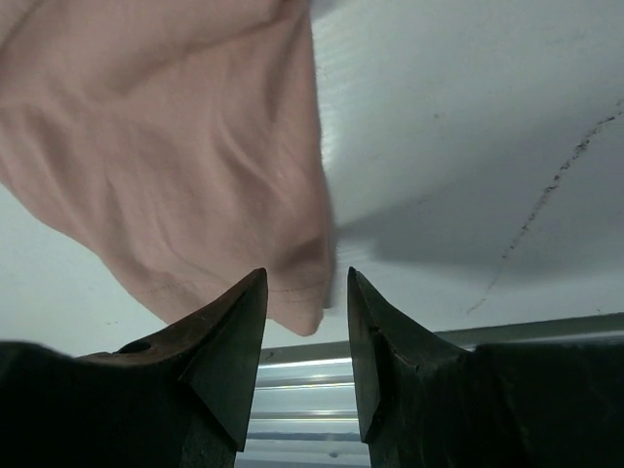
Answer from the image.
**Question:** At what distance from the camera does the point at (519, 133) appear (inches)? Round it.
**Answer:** Around 5 in.

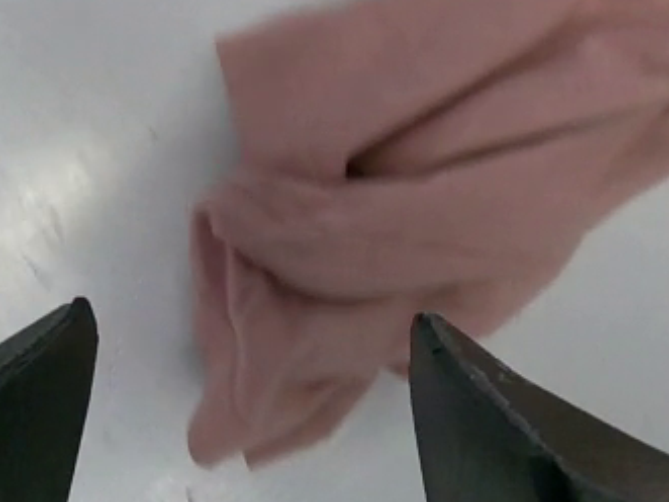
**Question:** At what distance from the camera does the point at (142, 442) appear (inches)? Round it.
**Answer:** Around 11 in.

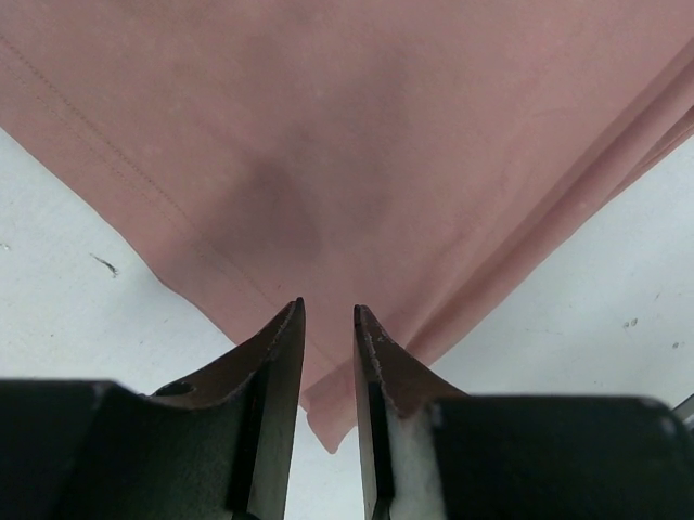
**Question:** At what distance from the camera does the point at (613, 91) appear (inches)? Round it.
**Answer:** Around 8 in.

